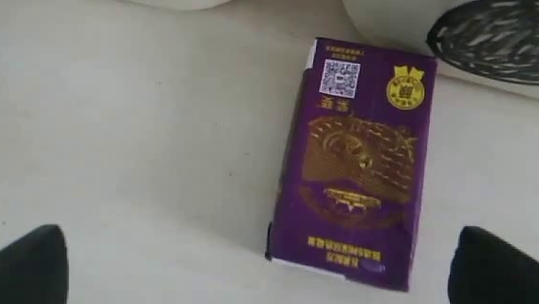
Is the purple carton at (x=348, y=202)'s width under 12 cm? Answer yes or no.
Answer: Yes.
